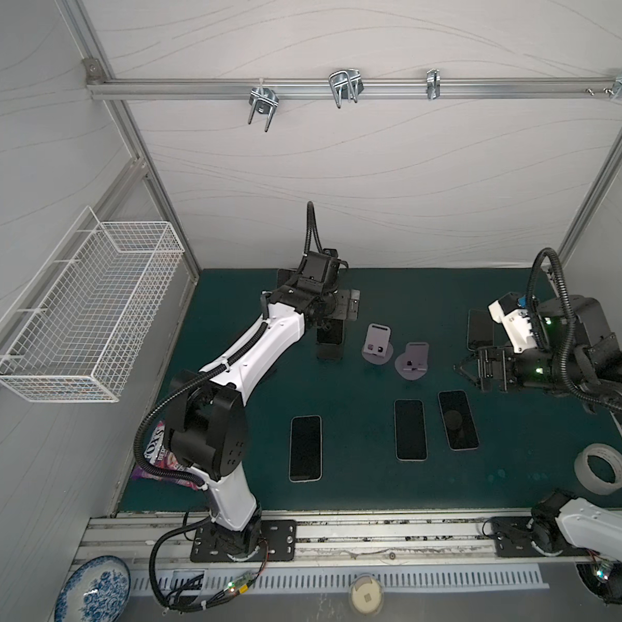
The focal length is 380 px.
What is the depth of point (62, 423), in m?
0.708
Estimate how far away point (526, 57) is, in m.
0.802
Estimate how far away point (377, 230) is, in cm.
116.0
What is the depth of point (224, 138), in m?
0.924
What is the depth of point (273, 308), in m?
0.609
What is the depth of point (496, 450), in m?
0.879
